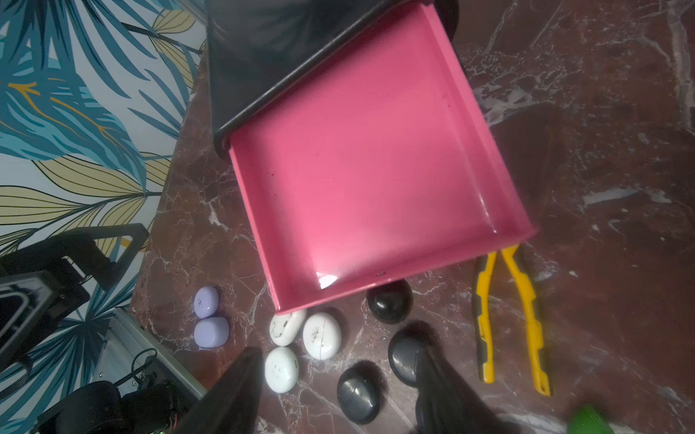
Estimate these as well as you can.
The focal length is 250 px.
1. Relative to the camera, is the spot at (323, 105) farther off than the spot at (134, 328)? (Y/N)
N
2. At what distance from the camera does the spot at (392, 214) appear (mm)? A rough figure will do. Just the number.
187
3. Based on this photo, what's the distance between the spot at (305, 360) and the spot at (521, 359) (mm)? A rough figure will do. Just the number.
235
